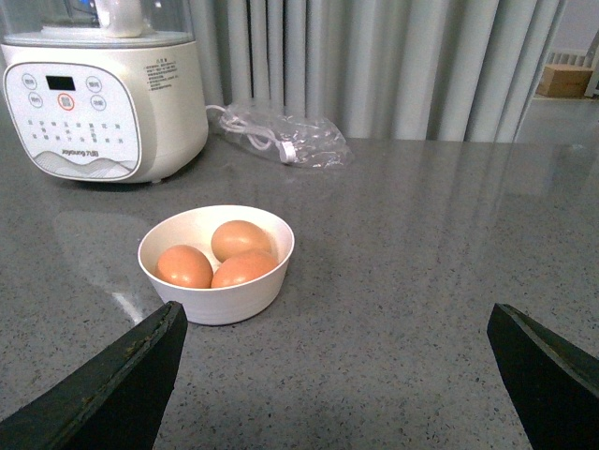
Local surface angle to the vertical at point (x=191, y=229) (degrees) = 20
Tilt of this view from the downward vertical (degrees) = 60
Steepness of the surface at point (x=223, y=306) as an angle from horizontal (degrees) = 74
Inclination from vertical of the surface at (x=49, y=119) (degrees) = 1
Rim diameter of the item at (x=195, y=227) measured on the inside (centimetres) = 11
